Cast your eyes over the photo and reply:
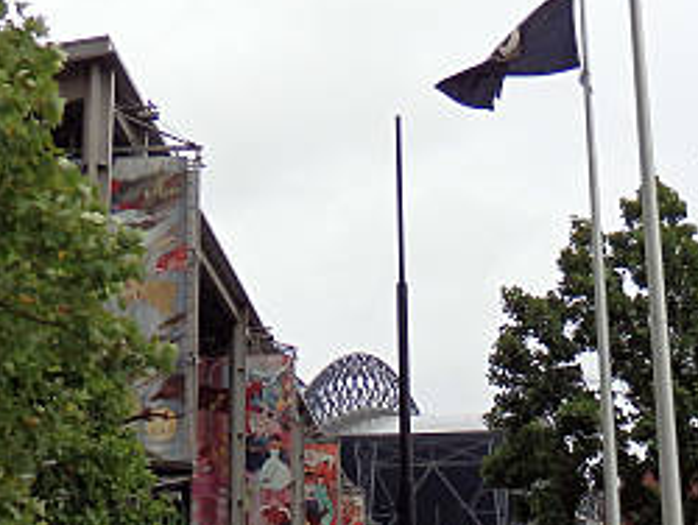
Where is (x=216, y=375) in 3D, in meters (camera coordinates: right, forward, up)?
(-4.70, 45.31, -4.07)

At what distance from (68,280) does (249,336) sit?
45.3 meters

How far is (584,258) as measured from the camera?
2969cm

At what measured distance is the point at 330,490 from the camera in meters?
57.0

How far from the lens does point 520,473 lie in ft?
96.0

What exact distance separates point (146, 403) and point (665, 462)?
19.9 meters

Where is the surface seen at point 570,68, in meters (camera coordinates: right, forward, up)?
(2.86, 16.40, 2.47)

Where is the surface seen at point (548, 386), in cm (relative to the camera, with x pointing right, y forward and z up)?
(475, 2964, -295)

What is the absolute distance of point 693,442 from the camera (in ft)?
88.1

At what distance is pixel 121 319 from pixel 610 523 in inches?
375

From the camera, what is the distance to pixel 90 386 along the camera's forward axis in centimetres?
903

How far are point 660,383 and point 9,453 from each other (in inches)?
288

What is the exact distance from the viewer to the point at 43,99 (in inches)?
330

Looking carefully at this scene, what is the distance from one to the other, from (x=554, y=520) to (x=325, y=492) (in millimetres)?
28344

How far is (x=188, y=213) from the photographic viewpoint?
32575 mm

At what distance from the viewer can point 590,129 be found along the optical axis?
56.5 feet

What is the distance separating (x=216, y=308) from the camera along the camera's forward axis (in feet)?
158

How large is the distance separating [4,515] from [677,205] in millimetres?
23421
